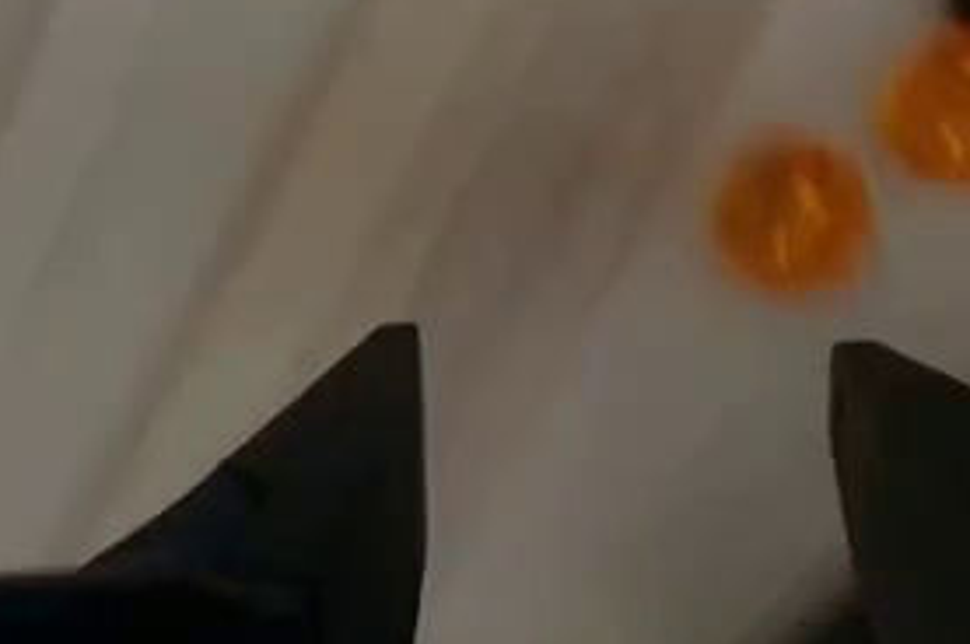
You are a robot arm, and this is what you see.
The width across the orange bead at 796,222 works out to 0.023 m.
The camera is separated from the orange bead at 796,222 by 0.161 m.
